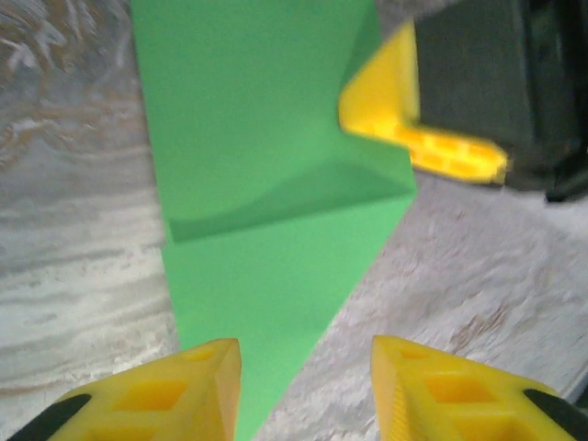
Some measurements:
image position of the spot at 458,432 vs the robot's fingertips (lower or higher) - lower
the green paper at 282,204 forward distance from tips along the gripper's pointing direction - 0.061 metres
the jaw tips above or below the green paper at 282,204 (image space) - below
